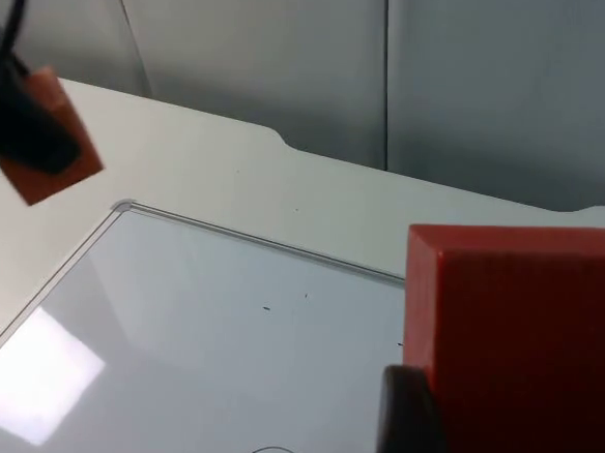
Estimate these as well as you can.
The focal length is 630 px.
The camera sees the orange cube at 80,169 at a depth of 372 mm.
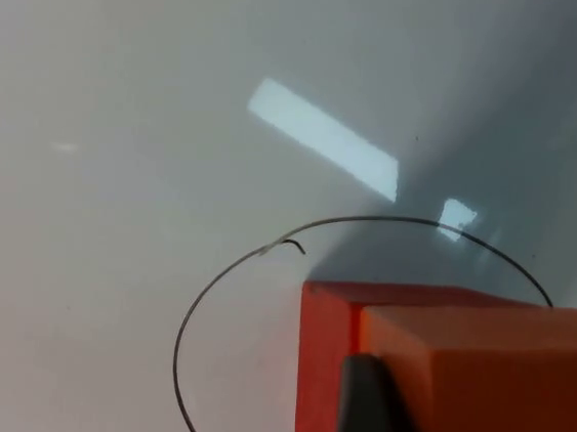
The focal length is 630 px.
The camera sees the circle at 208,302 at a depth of 186 mm.
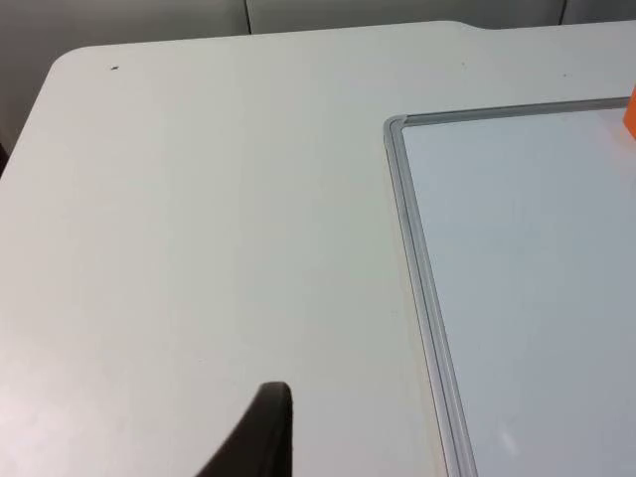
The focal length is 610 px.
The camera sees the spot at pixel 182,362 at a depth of 443 mm.
